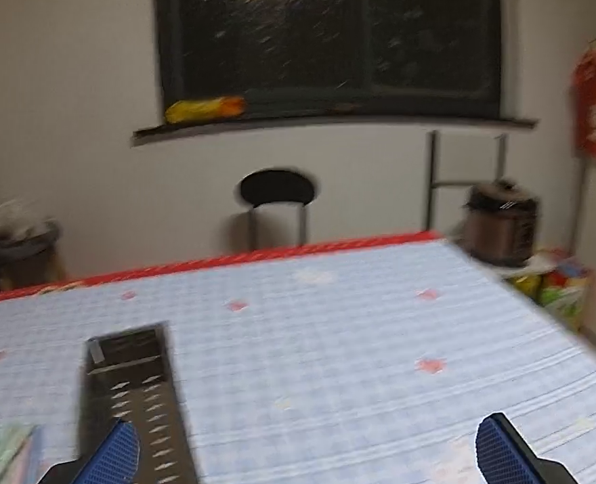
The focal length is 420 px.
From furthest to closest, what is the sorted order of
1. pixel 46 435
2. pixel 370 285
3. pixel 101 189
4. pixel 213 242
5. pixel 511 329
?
pixel 213 242
pixel 101 189
pixel 370 285
pixel 511 329
pixel 46 435

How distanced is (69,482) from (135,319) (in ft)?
1.643

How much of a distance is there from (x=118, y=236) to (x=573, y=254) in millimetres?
1981

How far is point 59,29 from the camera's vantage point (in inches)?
43.12

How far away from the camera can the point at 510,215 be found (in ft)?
4.044

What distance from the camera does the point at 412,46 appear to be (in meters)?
1.506

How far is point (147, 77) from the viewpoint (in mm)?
1231

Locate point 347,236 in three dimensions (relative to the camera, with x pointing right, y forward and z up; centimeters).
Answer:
(18.3, 156.1, 2.2)

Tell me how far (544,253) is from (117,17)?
203.6cm

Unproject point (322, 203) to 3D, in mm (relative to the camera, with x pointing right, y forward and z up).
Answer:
(86, 1496, 139)

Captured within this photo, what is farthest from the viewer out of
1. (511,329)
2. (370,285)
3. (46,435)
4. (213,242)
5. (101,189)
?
(213,242)

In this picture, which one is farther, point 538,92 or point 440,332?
point 538,92

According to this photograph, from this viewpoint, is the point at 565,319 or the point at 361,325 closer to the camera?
the point at 361,325

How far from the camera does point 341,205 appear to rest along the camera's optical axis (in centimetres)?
151.6

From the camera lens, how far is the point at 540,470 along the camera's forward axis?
68mm

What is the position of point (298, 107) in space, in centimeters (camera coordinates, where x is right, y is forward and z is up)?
(0.0, 144.2, 48.4)

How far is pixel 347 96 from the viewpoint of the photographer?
1509 mm

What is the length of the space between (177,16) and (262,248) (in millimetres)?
894

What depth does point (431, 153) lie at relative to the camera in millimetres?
1518

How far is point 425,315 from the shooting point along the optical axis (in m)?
0.508

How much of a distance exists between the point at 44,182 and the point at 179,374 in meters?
1.164

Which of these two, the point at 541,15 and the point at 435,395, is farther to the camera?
the point at 541,15

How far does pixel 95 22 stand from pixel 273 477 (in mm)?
1405
